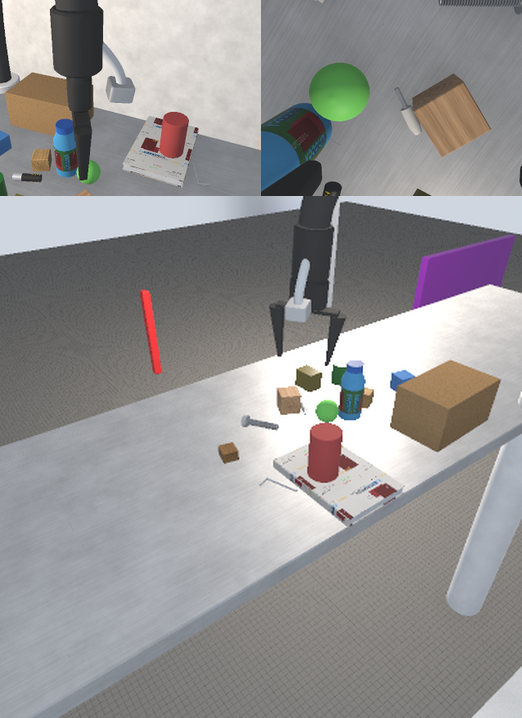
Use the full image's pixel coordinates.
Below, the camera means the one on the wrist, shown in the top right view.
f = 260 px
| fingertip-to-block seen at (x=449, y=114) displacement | 2.1 centimeters right; 0.5 centimeters up; 6.9 centimeters forward |
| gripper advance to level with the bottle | 2.5 centimeters |
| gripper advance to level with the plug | 9.7 centimeters |
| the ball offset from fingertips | 5.2 centimeters left; 2.1 centimeters up; 6.3 centimeters forward |
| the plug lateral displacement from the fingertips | 0.8 centimeters left |
